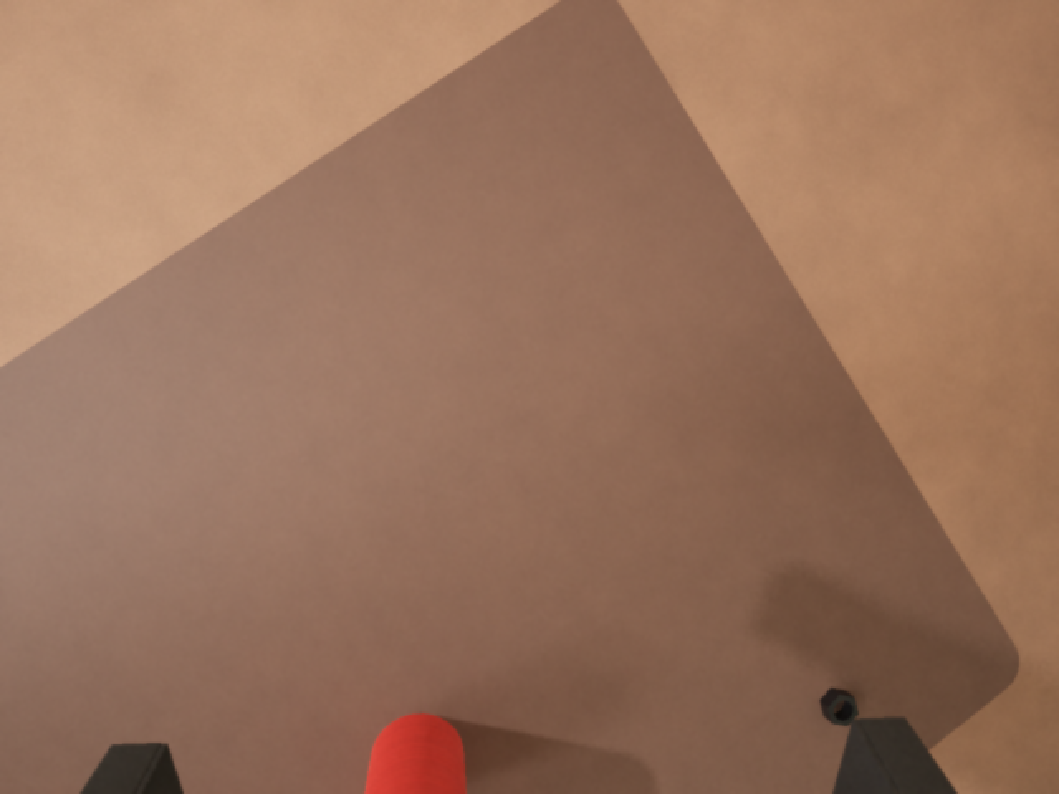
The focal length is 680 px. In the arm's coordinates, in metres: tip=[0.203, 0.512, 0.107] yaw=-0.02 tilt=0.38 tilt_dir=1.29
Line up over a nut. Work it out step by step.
Nut: at (846, 708)
Spot straight below the gripper: (471, 532)
Offset right in the picture ≈ 0.160 m
Offset up in the picture ≈ -0.086 m
Picture right, in the arm's axes = (cos(yaw), sin(yaw)) = (cos(-0.02), sin(-0.02)) = (1.000, -0.020)
Picture up, in the arm's axes = (-sin(yaw), cos(yaw)) = (0.020, 1.000)
Move = offset right × picture right + offset up × picture up = 0.160 × (1.000, -0.020) + (-0.086) × (0.020, 1.000) = (0.158, -0.089) m
Target = tip + move = (0.203, 0.512) + (0.158, -0.089) = (0.361, 0.423) m
Distance to move = √(0.158² + (-0.089)²) = 0.181 m
Already lined up (within 0.02 m)? 0.181 ≥ 0.02, so no
